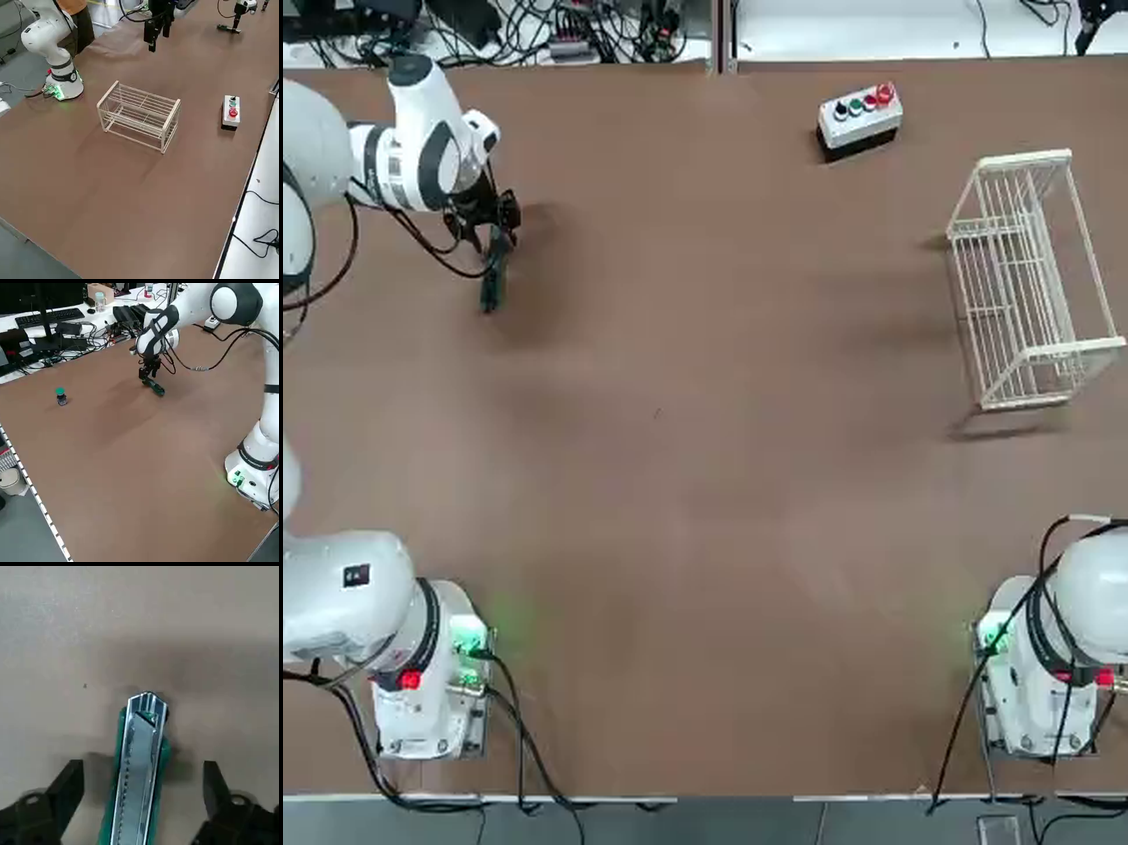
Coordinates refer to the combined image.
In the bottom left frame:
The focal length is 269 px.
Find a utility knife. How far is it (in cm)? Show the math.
Location: (138, 768)
Edge pixels: (114, 766), (163, 774)
Size in the image = √((163 − 114)² + (774 − 766)²) = 50 px
True size ≈ 2.7 cm
Distance = focal length × true size ÷ size in the image = 269 × 2.7 ÷ 50 = 14.5 cm
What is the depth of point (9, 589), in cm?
14.7
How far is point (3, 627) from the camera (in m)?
0.150
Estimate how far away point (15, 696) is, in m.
0.157
